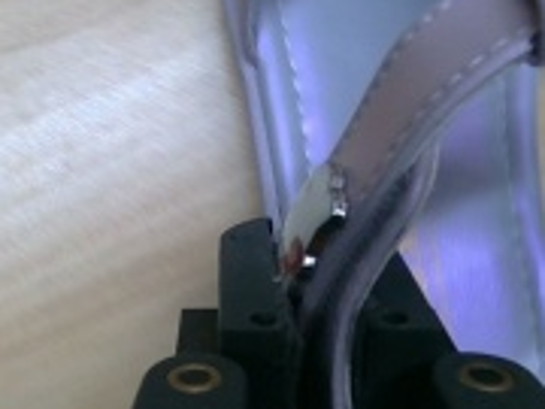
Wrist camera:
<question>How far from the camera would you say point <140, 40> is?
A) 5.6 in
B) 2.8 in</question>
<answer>A</answer>
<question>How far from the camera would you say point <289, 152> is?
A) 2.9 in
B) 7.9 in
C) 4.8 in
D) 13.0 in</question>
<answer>C</answer>
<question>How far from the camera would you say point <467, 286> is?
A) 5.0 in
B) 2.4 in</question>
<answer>A</answer>
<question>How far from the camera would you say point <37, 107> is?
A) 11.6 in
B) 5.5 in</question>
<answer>B</answer>
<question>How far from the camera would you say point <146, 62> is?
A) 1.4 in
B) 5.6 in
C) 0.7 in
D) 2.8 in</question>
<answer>B</answer>
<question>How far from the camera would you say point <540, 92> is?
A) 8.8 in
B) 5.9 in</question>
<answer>B</answer>
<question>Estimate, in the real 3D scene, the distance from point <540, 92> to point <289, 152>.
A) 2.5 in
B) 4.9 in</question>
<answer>A</answer>
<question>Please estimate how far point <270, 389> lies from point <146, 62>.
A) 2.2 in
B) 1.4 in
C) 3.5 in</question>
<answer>C</answer>
